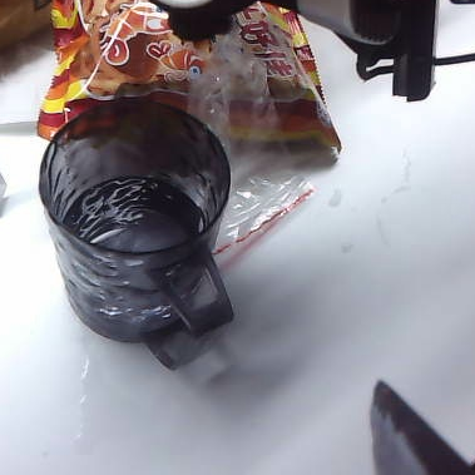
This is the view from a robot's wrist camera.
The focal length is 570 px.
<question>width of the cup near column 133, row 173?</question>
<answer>64 millimetres</answer>
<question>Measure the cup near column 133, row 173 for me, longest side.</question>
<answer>115 millimetres</answer>
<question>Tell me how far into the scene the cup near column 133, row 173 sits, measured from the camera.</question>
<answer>280 millimetres</answer>
